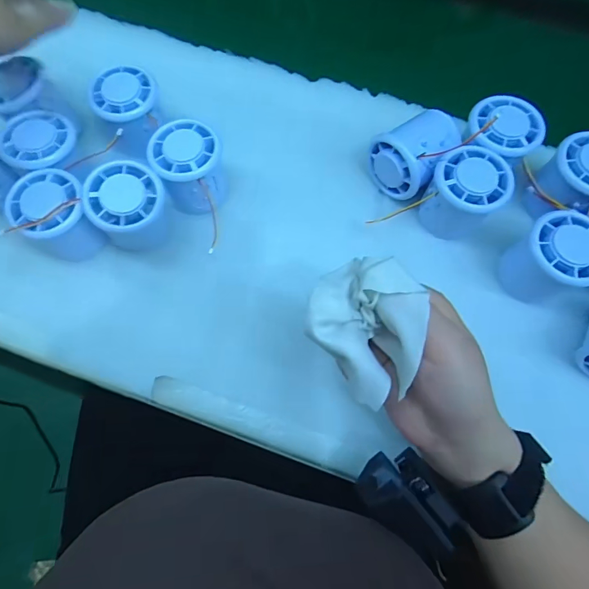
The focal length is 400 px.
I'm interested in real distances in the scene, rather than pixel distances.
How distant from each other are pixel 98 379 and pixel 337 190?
9.92 inches

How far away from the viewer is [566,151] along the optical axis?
1.004ft

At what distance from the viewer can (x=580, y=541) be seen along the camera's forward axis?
23.8 cm

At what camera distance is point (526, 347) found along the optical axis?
0.32 meters

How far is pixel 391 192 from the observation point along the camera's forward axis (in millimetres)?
344

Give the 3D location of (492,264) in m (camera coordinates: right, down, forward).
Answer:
(0.163, -0.024, 0.331)

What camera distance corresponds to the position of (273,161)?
368mm

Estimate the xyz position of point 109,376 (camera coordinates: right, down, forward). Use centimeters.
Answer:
(-14.0, 6.2, 30.0)

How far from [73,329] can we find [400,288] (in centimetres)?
26.2

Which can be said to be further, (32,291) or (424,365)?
(32,291)

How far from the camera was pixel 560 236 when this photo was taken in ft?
0.92

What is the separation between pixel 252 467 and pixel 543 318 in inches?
13.32

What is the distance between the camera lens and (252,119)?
37.3 cm

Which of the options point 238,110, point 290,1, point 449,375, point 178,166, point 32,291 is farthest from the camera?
point 290,1

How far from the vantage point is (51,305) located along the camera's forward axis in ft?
1.07

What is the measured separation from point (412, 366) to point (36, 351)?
283 millimetres

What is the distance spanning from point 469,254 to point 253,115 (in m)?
0.23

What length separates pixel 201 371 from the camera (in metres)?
0.30

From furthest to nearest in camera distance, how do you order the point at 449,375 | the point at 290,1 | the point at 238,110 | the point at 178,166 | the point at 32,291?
the point at 290,1 → the point at 238,110 → the point at 32,291 → the point at 178,166 → the point at 449,375

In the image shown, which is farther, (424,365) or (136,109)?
(136,109)

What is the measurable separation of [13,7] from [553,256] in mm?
403

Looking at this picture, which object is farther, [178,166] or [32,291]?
[32,291]

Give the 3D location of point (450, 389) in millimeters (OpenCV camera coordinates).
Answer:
(74, 45, 191)
